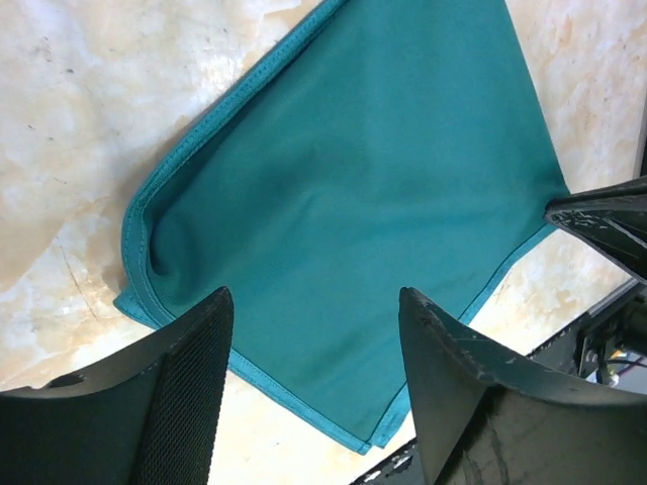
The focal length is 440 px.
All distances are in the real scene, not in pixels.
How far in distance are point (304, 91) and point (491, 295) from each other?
22.9cm

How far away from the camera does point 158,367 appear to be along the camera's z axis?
0.081 m

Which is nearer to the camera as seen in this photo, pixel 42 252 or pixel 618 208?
pixel 42 252

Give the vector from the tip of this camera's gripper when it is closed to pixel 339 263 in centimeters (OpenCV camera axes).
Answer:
(1.1, -0.8, 9.2)

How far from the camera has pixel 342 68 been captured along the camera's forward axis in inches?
7.97

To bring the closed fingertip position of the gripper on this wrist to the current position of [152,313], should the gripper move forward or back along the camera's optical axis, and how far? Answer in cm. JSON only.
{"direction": "forward", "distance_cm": 3.1}

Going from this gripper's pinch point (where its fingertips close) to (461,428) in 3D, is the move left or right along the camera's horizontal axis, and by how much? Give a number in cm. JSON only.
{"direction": "right", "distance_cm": 2.8}

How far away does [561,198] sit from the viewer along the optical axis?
0.306 meters

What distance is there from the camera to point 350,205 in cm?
23.3

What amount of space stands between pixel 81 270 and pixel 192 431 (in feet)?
0.346

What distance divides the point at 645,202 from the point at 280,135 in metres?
0.223

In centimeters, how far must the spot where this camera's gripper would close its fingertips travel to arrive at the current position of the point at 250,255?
6.6

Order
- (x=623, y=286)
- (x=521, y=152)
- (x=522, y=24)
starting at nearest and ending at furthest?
(x=522, y=24), (x=521, y=152), (x=623, y=286)

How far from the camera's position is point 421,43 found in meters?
0.224

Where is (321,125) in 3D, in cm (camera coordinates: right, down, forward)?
(-0.1, -5.5, 20.6)

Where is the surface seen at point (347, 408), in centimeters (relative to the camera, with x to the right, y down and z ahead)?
(1.5, 10.8, 28.5)

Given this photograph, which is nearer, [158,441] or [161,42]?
[158,441]

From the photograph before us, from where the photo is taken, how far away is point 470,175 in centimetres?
28.2

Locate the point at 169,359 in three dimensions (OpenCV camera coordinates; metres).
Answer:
(-0.030, 0.023, 0.085)

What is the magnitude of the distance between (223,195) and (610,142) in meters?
0.357

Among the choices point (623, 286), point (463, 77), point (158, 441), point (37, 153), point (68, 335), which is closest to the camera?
point (158, 441)

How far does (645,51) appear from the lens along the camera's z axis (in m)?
0.368

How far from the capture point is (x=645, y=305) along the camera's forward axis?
494mm

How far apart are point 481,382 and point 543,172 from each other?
11.31 inches

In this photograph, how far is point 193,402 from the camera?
93 millimetres

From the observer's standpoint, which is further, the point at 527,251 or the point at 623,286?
the point at 623,286

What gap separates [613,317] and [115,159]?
1.731 feet
